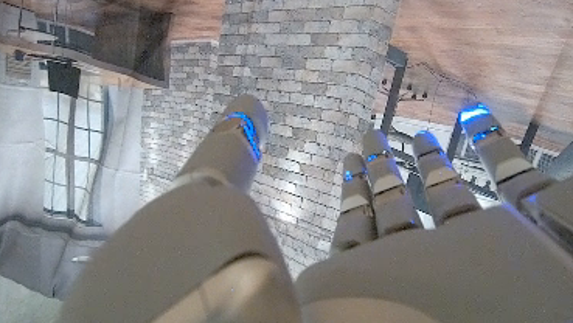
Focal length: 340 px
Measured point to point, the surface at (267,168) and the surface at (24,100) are 20.8 inches apart.
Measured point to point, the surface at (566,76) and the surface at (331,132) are 13.1 inches apart.
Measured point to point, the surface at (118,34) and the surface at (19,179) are 16.0 inches apart.
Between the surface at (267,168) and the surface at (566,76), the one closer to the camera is the surface at (566,76).
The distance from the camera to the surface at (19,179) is 31.6 inches.
